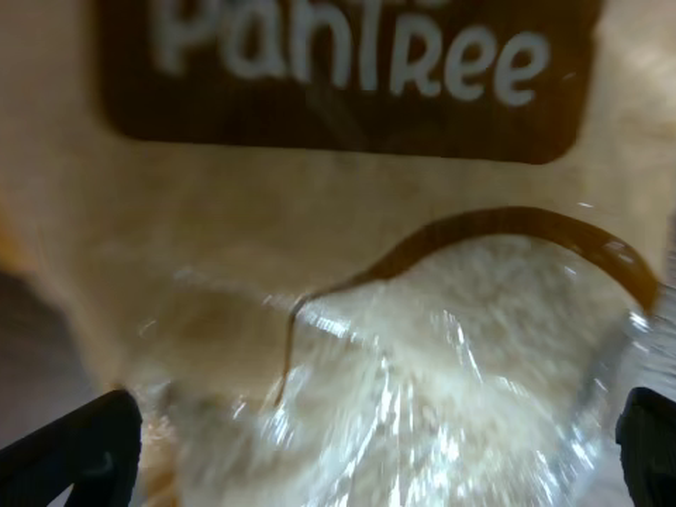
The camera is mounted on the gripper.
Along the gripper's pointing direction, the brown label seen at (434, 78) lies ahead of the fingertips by 2.5 centimetres.
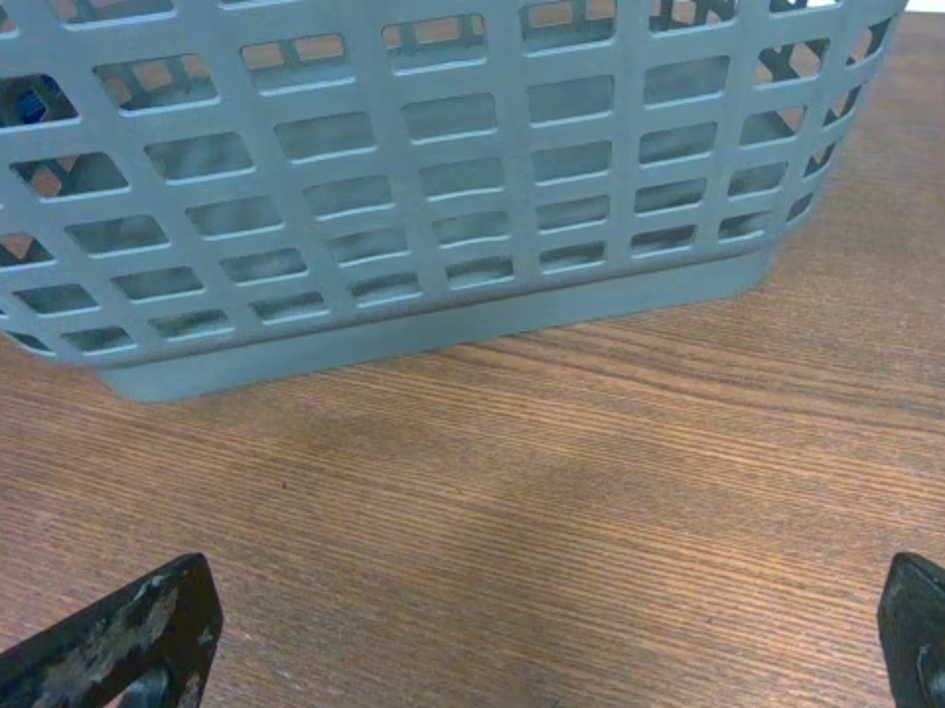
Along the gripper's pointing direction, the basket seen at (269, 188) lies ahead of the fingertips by 12.8 centimetres.
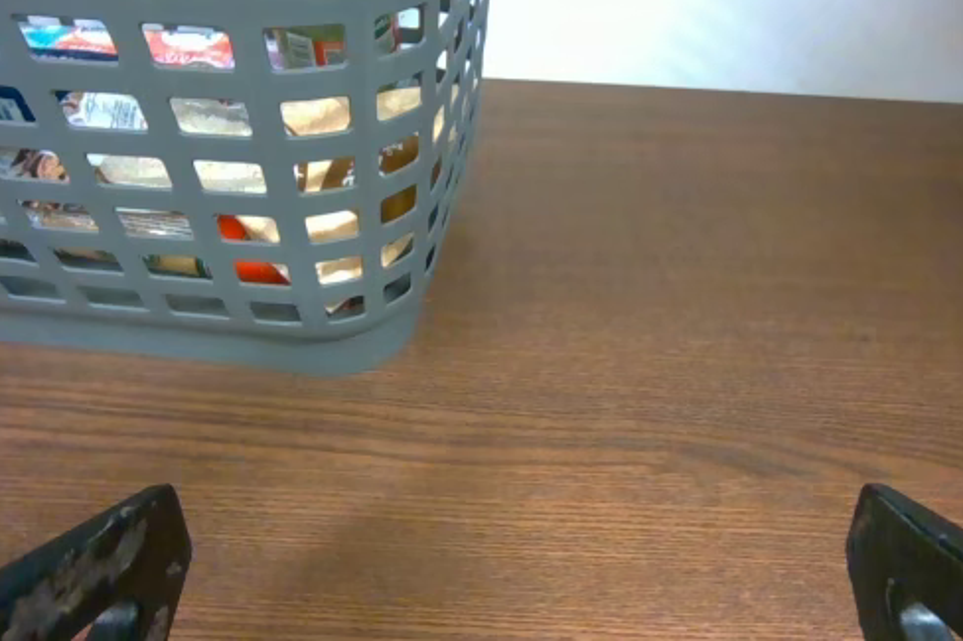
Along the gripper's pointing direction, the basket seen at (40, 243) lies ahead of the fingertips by 16.1 centimetres.
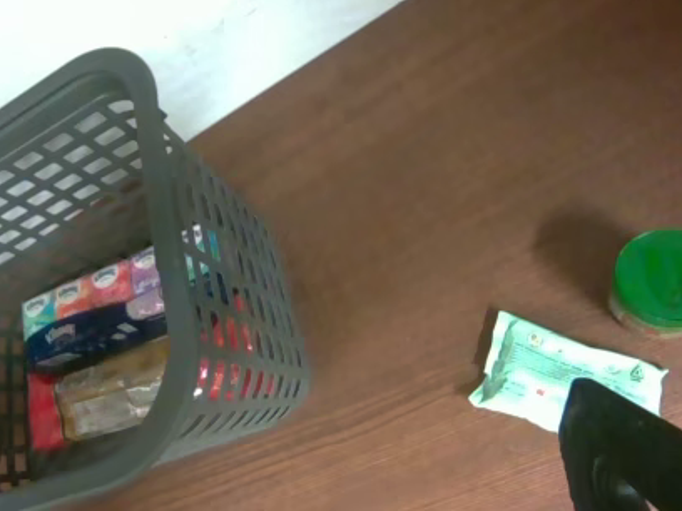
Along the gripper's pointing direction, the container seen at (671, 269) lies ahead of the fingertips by 24.6 centimetres.
